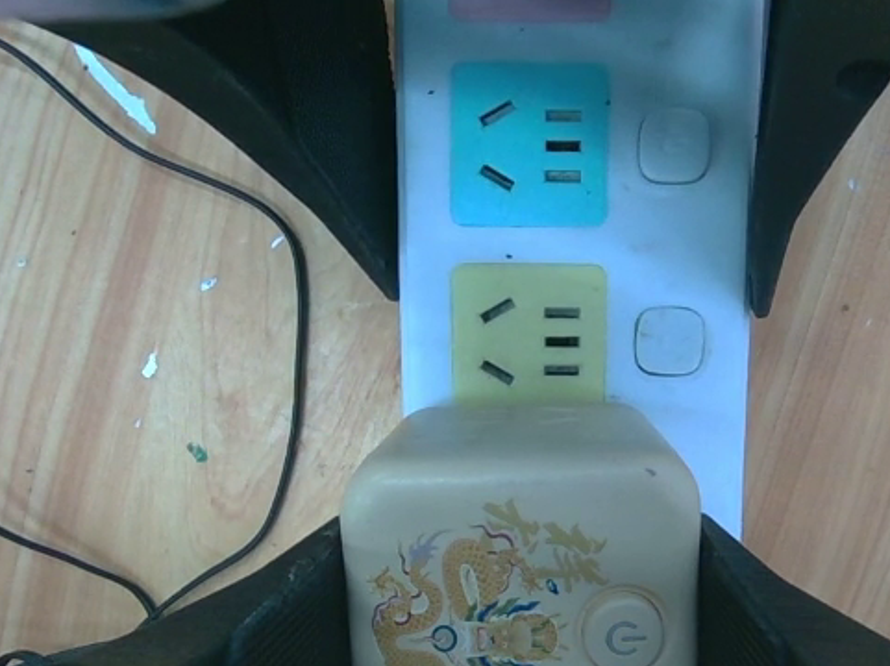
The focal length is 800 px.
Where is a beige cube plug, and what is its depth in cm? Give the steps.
Pixel: (519, 505)
Endpoints: (348, 599), (694, 590)
Apparent size = √((694 − 348)² + (599 − 590)²) = 346 px
Real size ≈ 5.3 cm
Distance = focal length × real size ÷ apparent size = 800 × 5.3 ÷ 346 = 12.3 cm
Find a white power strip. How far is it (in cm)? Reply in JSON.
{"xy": [655, 49], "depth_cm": 16.6}
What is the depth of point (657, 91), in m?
0.17
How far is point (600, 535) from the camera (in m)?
0.12
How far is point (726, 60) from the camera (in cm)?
16.7
